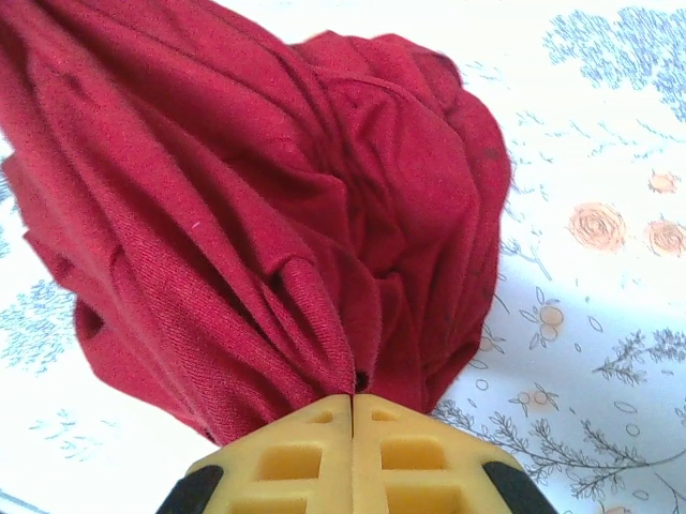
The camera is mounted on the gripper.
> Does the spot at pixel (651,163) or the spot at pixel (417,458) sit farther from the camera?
It's the spot at pixel (651,163).
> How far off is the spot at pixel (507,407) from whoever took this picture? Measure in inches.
Roughly 8.9 inches.
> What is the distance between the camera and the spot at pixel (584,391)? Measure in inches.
Roughly 8.9 inches from the viewpoint.
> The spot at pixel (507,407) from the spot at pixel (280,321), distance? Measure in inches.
I get 6.7 inches.
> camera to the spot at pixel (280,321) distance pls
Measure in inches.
Somewhere near 4.3 inches.
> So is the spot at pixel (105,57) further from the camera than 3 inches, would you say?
Yes.
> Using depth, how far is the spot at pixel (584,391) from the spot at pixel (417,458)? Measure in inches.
7.8 inches
